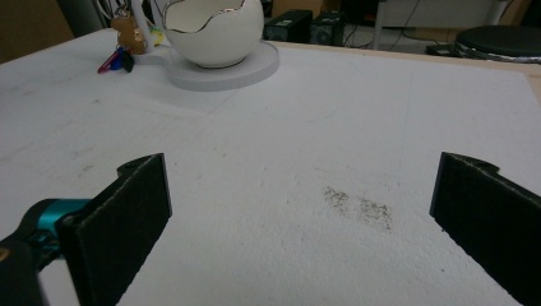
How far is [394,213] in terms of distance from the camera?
0.196 metres

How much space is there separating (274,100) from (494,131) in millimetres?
222

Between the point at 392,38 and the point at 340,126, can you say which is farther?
the point at 392,38

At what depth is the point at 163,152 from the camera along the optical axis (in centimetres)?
26.8

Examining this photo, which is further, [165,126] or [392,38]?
[392,38]

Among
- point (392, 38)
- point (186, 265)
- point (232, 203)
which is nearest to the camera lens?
point (186, 265)

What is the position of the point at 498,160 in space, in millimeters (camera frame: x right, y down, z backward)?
(192, 6, -232)

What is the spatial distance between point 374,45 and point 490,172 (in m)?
1.895

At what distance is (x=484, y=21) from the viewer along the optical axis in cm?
157.0

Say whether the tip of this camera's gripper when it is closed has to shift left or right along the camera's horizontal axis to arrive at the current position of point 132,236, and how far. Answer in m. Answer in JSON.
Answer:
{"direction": "left", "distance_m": 0.044}

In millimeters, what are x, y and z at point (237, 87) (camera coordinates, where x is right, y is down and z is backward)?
(-42, -85, -360)

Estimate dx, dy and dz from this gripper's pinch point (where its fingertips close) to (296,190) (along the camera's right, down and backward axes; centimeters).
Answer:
(1.2, 2.3, -10.6)

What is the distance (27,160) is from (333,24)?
168.7 centimetres

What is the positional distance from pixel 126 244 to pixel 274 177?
168 millimetres

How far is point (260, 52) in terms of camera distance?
0.413m

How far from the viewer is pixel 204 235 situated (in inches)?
7.59

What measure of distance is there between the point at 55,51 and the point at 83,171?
1.407 ft

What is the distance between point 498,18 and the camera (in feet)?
4.877

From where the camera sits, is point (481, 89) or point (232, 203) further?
point (481, 89)

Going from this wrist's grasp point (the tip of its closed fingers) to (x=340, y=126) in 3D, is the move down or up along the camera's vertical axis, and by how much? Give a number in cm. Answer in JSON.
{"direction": "up", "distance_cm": 3.3}

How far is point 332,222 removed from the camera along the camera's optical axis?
0.194m

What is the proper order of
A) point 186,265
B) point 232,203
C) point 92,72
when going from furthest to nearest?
point 92,72 > point 232,203 > point 186,265

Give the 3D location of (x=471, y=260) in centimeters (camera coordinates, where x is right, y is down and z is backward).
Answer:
(12.3, 6.6, -16.8)

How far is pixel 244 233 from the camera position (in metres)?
0.192

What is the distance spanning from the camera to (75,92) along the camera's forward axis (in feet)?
1.266

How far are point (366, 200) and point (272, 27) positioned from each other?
62.89 inches

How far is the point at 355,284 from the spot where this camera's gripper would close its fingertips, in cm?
9.5
